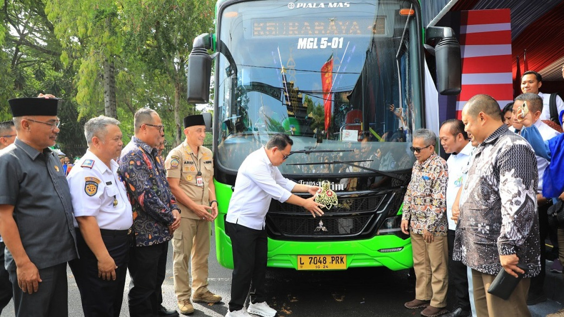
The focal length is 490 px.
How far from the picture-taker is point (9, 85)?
18250 mm

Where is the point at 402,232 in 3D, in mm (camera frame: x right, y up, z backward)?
(1185, -729, -4836)

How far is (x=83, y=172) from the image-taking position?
336 cm

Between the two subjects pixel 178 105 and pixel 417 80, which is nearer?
pixel 417 80

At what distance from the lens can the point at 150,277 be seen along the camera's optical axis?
393 cm

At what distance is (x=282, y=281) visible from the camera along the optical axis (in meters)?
6.03

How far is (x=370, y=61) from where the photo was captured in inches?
197

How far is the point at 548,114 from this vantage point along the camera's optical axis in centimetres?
593

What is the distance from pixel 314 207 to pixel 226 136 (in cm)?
131

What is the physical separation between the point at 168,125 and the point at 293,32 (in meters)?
19.5

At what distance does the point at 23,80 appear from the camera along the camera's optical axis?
2183cm

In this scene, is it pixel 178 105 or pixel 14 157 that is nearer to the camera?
pixel 14 157

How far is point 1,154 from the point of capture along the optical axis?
2969 millimetres

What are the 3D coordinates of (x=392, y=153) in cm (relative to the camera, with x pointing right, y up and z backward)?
(111, 5, -496)

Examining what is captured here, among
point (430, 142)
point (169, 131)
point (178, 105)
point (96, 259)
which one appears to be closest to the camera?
point (96, 259)

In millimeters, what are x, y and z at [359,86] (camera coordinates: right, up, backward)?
(785, 731, -4969)

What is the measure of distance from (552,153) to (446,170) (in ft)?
2.93

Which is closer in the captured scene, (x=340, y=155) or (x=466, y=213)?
(x=466, y=213)

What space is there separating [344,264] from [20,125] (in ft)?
10.0

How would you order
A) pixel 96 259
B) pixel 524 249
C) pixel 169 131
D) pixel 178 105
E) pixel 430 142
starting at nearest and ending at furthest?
pixel 524 249 → pixel 96 259 → pixel 430 142 → pixel 178 105 → pixel 169 131

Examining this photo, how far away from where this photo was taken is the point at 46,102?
3129 mm

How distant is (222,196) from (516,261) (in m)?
3.05

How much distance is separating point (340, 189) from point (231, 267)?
55.5 inches
